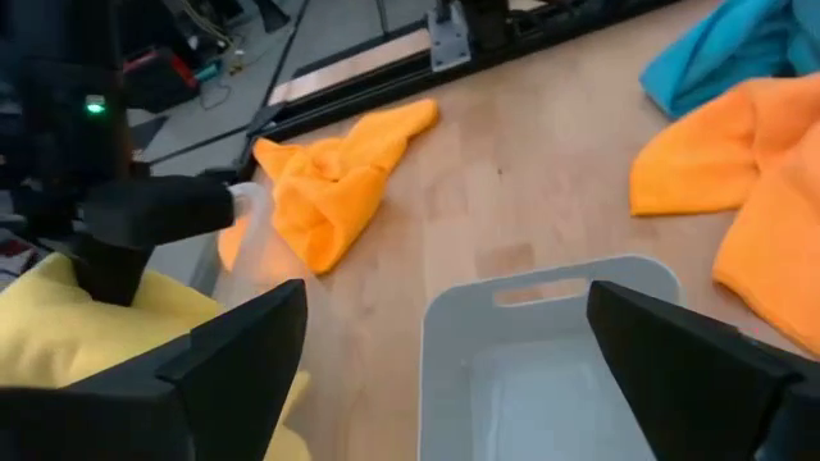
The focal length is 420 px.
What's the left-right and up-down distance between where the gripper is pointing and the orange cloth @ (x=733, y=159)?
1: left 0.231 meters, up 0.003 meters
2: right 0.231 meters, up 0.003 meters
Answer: 2: right 0.231 meters, up 0.003 meters
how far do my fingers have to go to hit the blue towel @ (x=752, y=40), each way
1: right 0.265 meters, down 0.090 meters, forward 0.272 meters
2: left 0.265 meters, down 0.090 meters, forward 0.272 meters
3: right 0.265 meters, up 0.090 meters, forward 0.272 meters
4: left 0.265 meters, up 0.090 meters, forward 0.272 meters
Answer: 3: right 0.265 meters, up 0.090 meters, forward 0.272 meters
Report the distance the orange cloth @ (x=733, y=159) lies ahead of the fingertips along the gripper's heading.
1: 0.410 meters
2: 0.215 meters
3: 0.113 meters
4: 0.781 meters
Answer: 2: 0.215 meters
